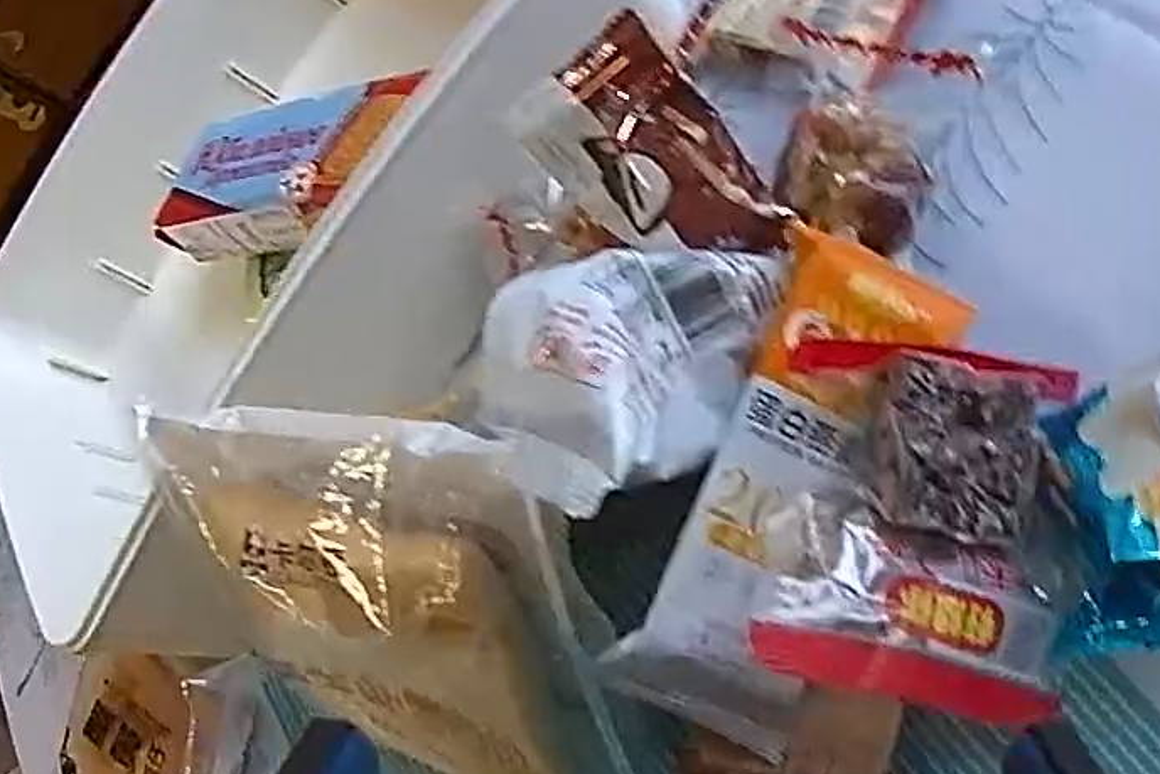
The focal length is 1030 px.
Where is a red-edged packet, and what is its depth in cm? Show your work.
Position in the image: (914, 611)
Edge pixels: (902, 699), (955, 351)
Span in pixels = √((955 - 902)² + (699 - 351)²) = 352 px
Real span ≈ 8.0 cm
Distance = focal length × real span / span in pixels = 1030 × 8.0 / 352 = 23.4 cm
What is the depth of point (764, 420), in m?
0.242
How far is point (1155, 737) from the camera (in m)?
0.225
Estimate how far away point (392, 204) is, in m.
0.294
